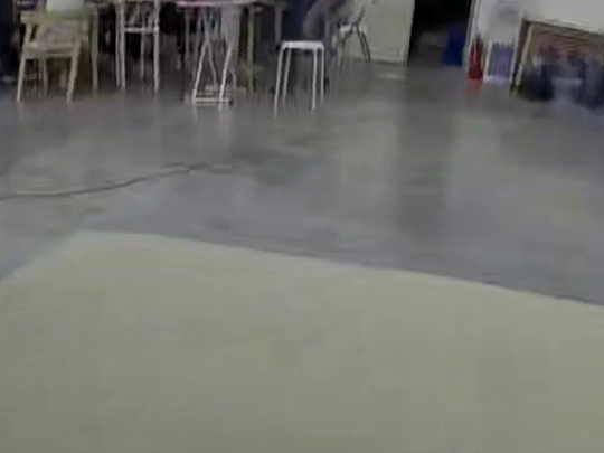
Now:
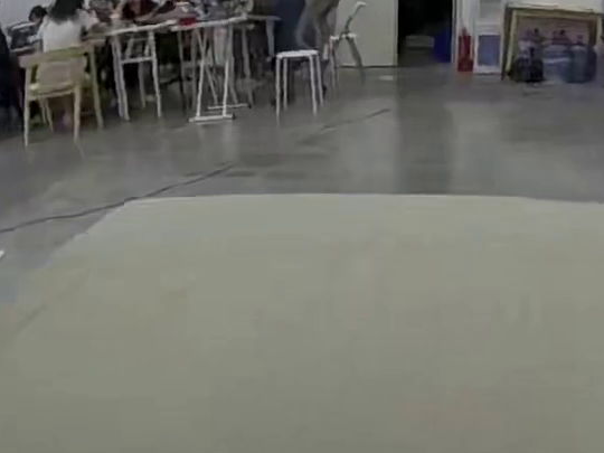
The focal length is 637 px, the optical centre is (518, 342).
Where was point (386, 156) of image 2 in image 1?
[381, 169]
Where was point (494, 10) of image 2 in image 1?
[512, 20]
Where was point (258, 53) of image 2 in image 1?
[264, 37]
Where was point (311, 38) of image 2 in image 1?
[320, 29]
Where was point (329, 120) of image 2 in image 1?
[327, 119]
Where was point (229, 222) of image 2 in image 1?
[175, 282]
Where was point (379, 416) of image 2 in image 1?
out of view
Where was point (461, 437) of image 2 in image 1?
out of view
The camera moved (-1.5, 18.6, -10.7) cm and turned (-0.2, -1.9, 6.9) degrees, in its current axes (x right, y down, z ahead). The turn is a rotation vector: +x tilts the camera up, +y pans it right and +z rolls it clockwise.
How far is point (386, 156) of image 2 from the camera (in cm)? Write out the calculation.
In image 1: (381, 169)
Lens distortion: too large to triangulate
Depth by eye ≈ 345.1 cm
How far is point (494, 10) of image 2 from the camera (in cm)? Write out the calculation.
In image 1: (512, 20)
Lens distortion: too large to triangulate
Depth by eye ≈ 599.8 cm
